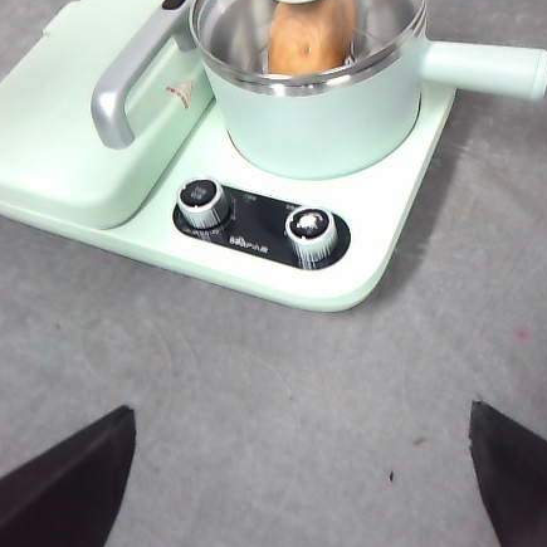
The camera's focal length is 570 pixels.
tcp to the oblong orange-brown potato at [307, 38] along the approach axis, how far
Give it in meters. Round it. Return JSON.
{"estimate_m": 0.31}
